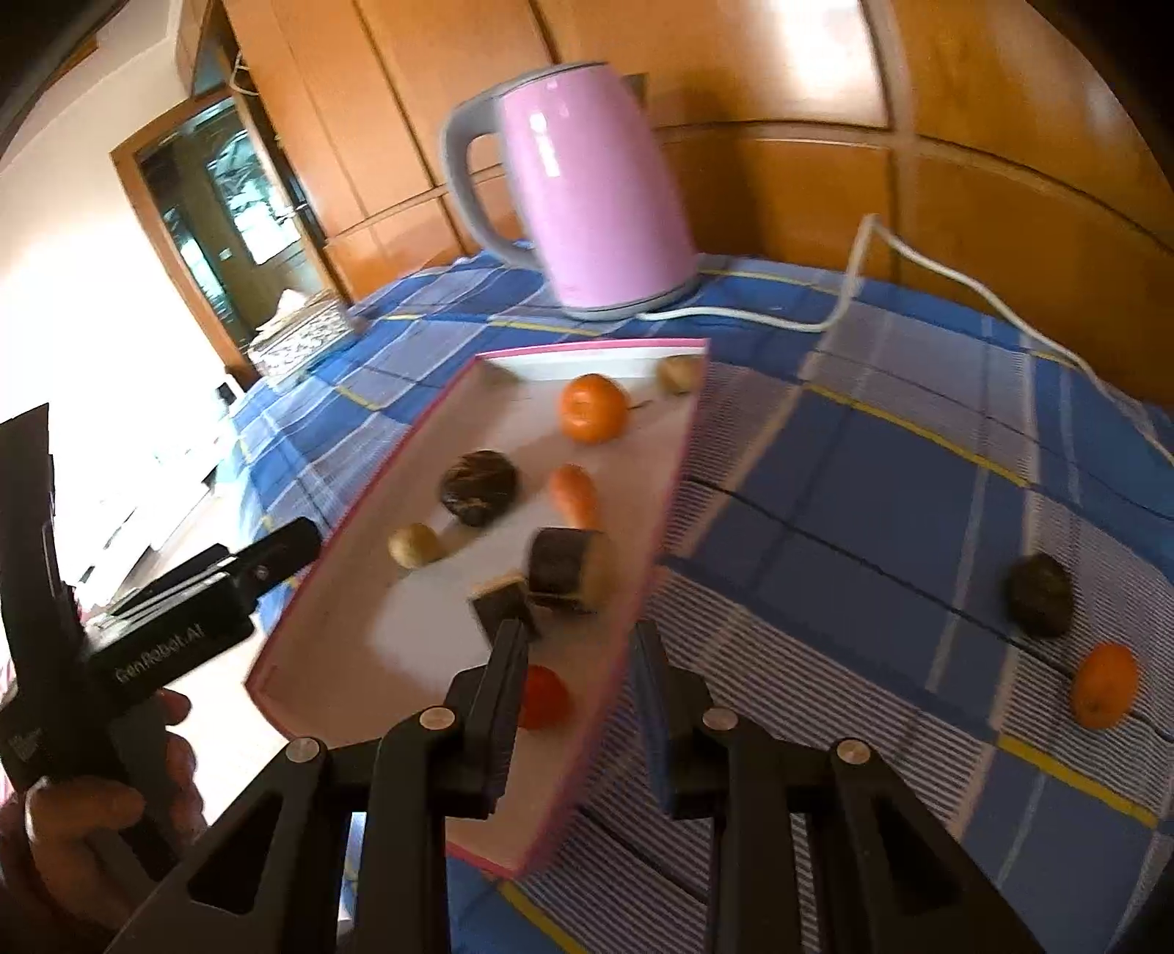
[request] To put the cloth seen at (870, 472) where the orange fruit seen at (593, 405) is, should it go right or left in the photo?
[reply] left
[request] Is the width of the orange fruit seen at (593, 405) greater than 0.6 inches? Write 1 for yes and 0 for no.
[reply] 1
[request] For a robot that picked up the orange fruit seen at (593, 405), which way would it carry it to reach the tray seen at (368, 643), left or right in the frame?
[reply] left
